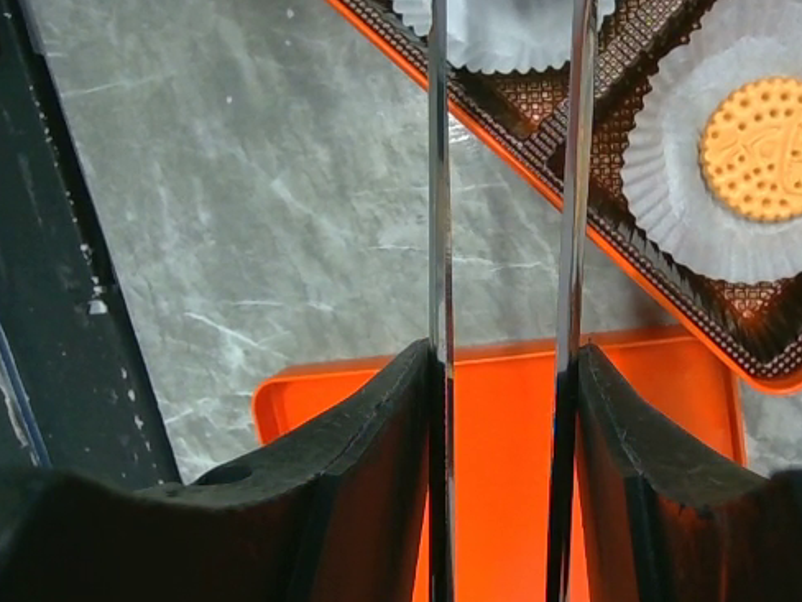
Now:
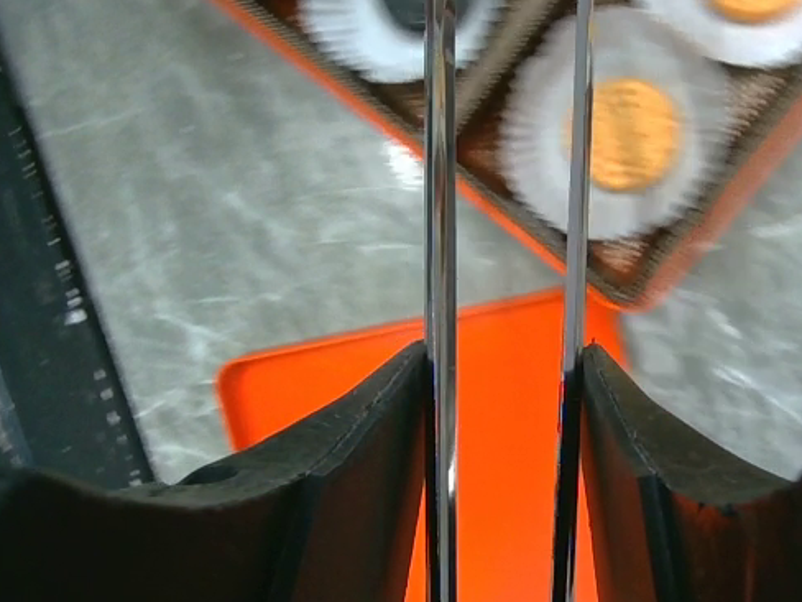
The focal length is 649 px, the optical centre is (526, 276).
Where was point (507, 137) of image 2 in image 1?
[623, 142]
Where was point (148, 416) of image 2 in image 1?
[176, 424]
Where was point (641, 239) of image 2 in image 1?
[778, 282]
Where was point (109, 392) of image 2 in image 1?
[132, 394]
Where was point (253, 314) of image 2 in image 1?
[298, 324]
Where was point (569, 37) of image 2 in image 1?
[718, 21]
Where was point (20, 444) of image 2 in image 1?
[36, 440]
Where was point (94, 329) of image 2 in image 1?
[120, 323]
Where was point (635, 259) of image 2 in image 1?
[765, 303]
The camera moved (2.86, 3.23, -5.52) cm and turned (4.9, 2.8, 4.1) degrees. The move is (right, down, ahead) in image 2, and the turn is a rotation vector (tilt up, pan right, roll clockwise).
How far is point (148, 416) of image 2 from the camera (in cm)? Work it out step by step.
In image 1: (176, 424)
Lens distortion: small
With the camera's turn undone = (176, 424) rotated by (-4.9, -2.8, -4.1) degrees = (138, 516)
Disparity in y = 516 - 416 = 100 px
Pixels from centre = 516 - 276 = 240 px
Depth = (focal length * move down - pixels from centre * move ahead) / disparity = (649 * 3.23 - 240 * (-5.52)) / 100 = (2096.27 - (-1324.8)) / 100 = 3421.07 / 100 = 34.2 cm
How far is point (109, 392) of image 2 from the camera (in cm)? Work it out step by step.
In image 1: (132, 394)
Lens distortion: small
With the camera's turn undone = (132, 394) rotated by (-4.9, -2.8, -4.1) degrees = (90, 488)
Disparity in y = 488 - 392 = 96 px
Pixels from centre = 488 - 276 = 212 px
Depth = (focal length * move down - pixels from centre * move ahead) / disparity = (649 * 3.23 - 212 * (-5.52)) / 96 = (2096.27 - (-1170.24)) / 96 = 3266.51 / 96 = 34.0 cm
